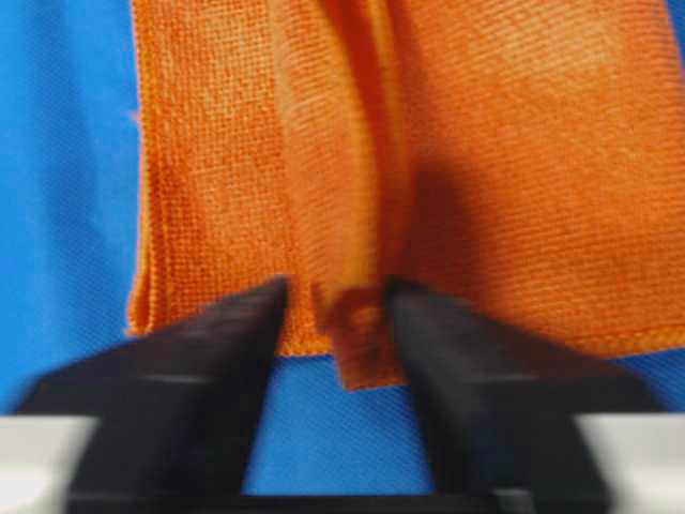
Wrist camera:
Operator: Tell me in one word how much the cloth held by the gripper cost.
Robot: Unknown
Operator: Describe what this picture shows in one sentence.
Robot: A gripper with dark, blurry fingers is pinching a fold of an orange cloth that lies on a blue fabric surface.
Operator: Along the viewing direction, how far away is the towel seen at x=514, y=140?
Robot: 0.175 m
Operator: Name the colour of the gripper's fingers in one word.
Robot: Black
